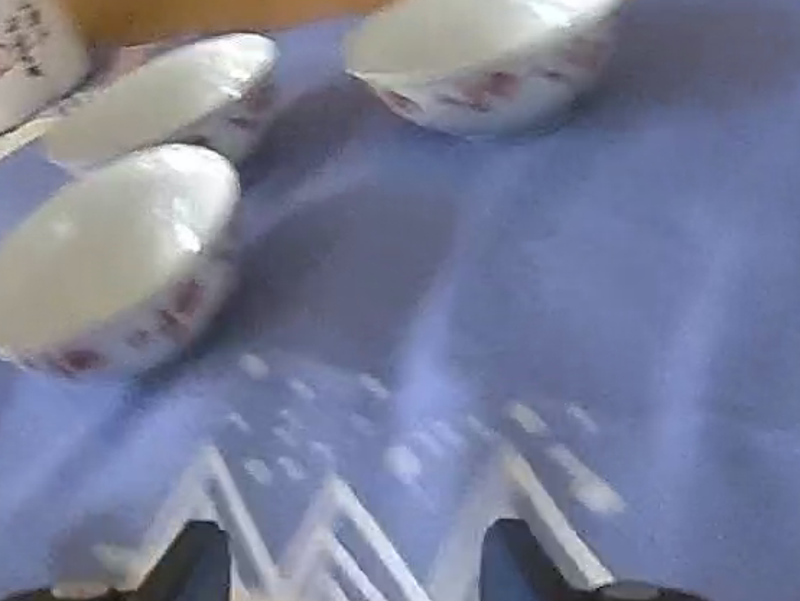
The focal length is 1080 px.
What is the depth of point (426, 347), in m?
0.27
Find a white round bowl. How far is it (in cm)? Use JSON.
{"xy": [480, 70], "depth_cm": 31.1}
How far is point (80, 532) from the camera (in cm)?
26.8
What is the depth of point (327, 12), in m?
0.53
